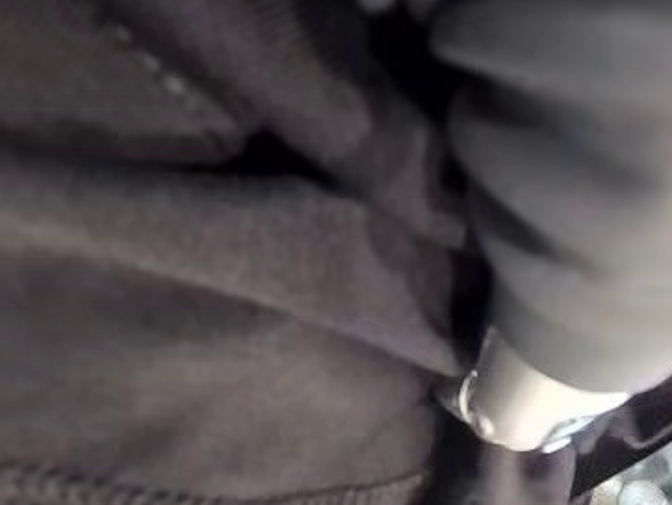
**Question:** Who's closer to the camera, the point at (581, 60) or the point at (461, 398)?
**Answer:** The point at (581, 60) is nearer.

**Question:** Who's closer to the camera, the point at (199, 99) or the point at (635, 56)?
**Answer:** The point at (635, 56) is nearer.

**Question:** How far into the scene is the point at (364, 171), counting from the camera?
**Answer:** The camera is 8.5 cm from the point at (364, 171).

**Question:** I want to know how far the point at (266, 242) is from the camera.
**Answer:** That's 8.0 cm.

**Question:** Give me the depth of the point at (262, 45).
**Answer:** 7.9 cm.

